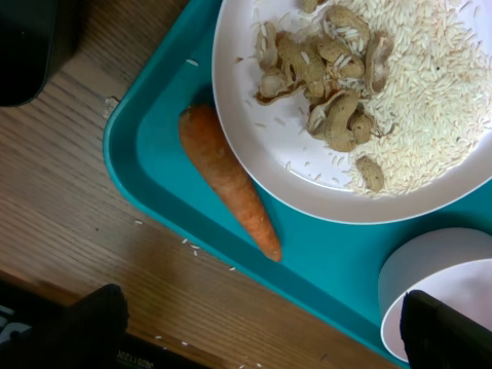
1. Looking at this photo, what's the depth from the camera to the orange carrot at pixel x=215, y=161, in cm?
Estimated at 18 cm.
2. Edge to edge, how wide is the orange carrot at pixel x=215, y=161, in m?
About 0.02 m.
